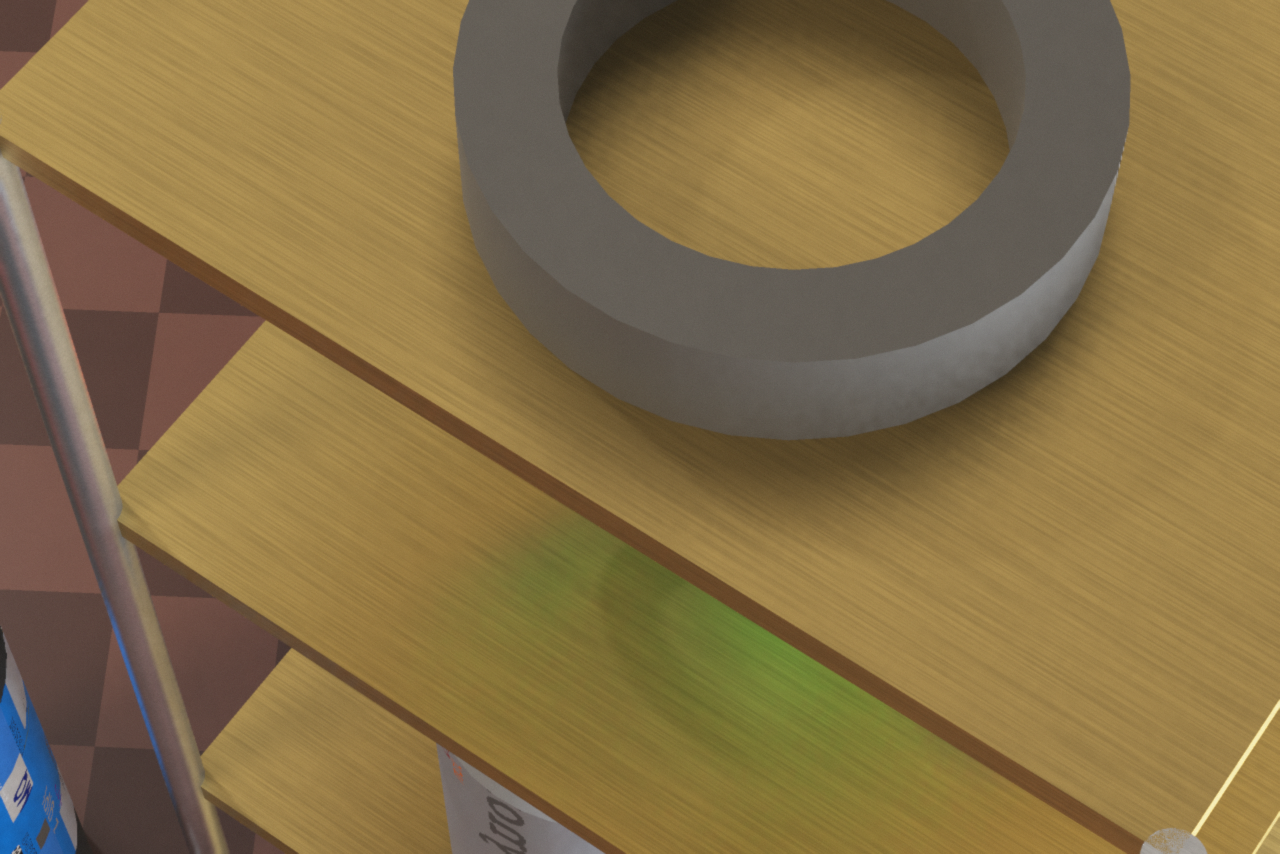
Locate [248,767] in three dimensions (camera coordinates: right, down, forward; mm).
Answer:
(-97, 84, 772)

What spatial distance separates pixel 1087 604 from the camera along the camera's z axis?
483mm

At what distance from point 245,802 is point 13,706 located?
6.9 centimetres

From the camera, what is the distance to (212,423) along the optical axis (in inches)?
26.01

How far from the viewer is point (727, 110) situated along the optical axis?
1.741 ft

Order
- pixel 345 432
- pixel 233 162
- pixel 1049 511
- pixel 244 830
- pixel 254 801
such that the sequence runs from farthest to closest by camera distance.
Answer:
pixel 244 830, pixel 254 801, pixel 345 432, pixel 233 162, pixel 1049 511

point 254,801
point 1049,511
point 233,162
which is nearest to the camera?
point 1049,511

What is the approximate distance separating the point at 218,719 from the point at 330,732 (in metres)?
0.170

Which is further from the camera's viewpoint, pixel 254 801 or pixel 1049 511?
pixel 254 801

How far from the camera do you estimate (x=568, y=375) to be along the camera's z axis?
50.4cm

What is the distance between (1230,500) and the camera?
0.492m

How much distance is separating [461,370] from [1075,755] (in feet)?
0.383

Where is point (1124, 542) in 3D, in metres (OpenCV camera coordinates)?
(0.076, 0.018, 0.489)

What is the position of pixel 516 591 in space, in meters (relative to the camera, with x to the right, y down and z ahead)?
(-0.025, 0.034, 0.640)

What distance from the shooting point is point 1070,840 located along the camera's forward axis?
0.612m

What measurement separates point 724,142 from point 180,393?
497mm

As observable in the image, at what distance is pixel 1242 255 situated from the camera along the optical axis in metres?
0.515

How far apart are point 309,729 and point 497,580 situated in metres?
0.152

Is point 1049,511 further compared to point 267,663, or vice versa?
point 267,663

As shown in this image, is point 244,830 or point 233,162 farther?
point 244,830

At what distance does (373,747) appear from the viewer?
774 mm

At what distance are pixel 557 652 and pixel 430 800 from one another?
0.146 m

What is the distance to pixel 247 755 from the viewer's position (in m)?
0.773
